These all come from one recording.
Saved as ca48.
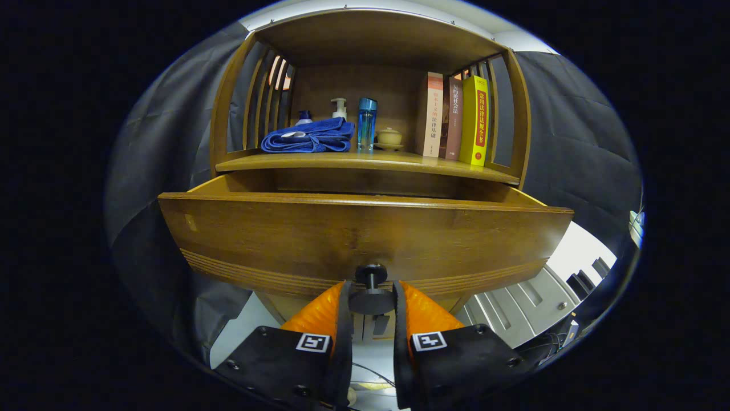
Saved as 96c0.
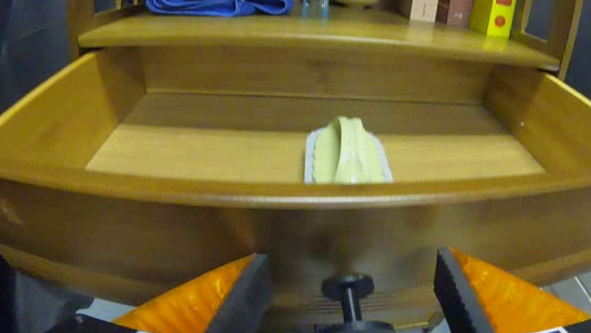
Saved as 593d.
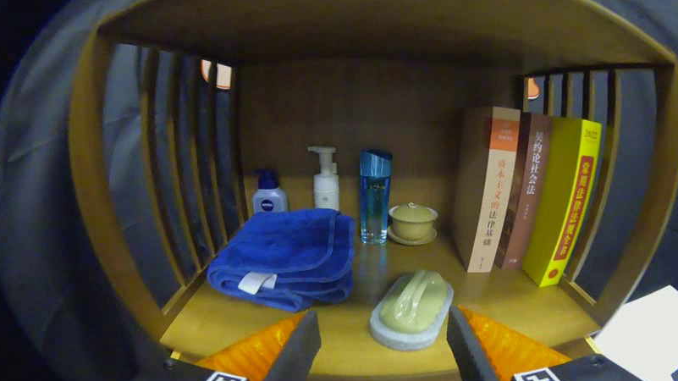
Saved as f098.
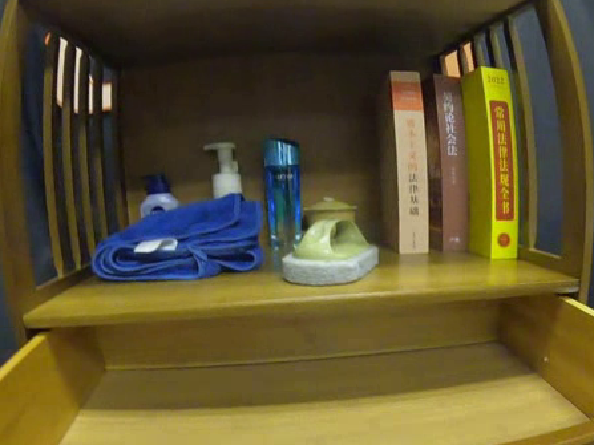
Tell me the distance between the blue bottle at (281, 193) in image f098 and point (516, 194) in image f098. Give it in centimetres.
Around 33.9 cm

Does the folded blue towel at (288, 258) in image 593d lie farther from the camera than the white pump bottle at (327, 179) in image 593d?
No

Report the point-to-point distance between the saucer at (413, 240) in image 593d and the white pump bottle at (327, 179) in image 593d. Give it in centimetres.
Around 19.5 cm

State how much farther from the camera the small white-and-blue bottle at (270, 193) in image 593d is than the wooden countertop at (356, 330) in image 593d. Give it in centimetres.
Around 21.9 cm

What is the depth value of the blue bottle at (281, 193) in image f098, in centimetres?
Around 66.4 cm

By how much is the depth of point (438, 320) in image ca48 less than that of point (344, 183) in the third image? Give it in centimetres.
44.4 cm

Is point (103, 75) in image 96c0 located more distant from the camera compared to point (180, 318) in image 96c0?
Yes

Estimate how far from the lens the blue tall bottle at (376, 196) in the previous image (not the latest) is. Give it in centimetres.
Around 46.9 cm

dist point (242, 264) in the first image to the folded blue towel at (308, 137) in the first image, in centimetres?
Around 28.4 cm

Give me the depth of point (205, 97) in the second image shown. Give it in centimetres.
Around 47.3 cm

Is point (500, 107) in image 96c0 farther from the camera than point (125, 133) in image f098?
No

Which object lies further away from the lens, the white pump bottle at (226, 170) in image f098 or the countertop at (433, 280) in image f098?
The white pump bottle

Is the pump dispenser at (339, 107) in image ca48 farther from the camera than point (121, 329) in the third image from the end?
Yes

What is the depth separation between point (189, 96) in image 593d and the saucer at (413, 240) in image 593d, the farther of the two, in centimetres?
Around 13.9 cm

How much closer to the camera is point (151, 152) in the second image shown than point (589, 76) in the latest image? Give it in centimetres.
61.8 cm

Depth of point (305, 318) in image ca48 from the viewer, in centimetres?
Around 8.4 cm

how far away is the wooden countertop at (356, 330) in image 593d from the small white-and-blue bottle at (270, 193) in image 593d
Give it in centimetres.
Around 31.4 cm

